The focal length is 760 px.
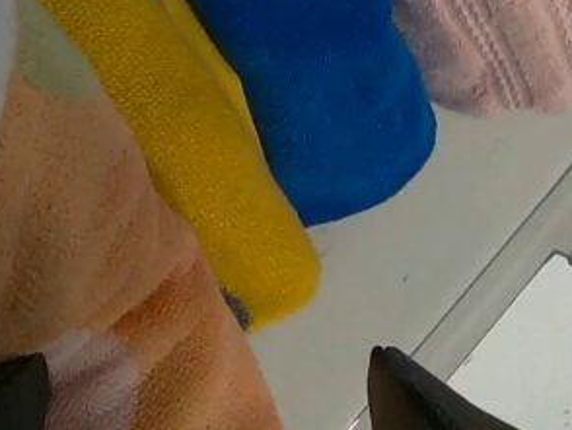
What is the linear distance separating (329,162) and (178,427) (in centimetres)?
10.6

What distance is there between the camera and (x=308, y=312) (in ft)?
1.059

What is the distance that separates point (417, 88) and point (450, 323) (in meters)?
0.072

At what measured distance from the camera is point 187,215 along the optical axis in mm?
170

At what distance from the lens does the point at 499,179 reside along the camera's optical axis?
0.372 metres

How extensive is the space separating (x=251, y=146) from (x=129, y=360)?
0.069 metres

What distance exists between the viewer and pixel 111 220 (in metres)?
0.124

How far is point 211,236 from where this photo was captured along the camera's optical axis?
177 mm

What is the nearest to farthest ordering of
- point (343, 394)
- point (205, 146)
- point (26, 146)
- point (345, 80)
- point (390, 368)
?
point (26, 146) → point (390, 368) → point (205, 146) → point (345, 80) → point (343, 394)

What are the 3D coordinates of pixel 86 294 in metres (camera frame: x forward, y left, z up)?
(0.125, 0.033, -0.013)

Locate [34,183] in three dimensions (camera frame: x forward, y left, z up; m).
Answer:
(0.108, 0.037, 0.004)

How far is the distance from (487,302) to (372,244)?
0.330 feet

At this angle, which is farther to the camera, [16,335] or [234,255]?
[234,255]

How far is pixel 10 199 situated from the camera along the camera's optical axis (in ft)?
0.345

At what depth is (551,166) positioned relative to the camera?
1.300ft

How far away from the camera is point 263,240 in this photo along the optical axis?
7.44 inches

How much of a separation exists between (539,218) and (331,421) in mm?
170

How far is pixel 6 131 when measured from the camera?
10.4cm

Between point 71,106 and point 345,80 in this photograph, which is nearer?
point 71,106

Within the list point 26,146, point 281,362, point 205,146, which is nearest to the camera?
point 26,146

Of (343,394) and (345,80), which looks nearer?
(345,80)

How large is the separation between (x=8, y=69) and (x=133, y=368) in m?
0.061

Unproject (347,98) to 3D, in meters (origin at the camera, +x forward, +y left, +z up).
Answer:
(0.216, -0.017, 0.033)
